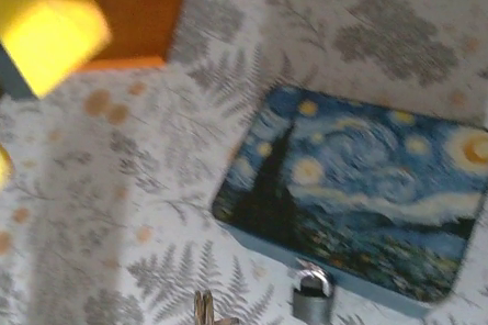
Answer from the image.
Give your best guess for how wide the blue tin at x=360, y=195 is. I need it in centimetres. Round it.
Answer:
Approx. 17cm.
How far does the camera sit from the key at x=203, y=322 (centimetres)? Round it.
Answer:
Approx. 9cm.
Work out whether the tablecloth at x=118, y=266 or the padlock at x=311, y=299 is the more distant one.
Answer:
The tablecloth.
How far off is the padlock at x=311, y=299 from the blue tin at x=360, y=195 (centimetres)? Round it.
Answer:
Approx. 9cm.
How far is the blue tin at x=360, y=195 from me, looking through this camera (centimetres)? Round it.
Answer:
Approx. 30cm.
